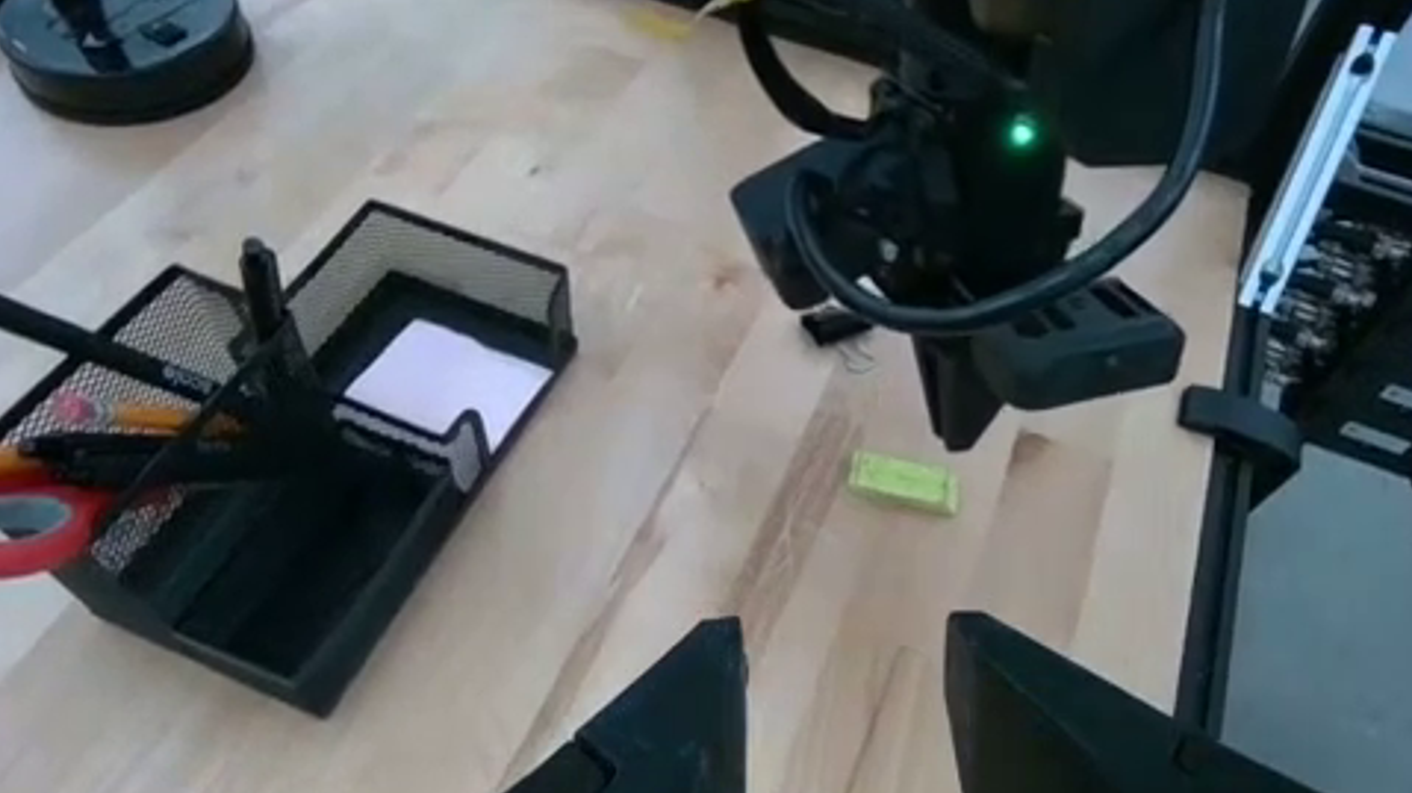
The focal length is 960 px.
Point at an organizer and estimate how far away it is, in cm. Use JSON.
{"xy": [254, 573], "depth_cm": 37.7}
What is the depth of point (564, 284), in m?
0.426
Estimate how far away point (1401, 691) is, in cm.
134.7
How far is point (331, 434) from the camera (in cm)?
38.6
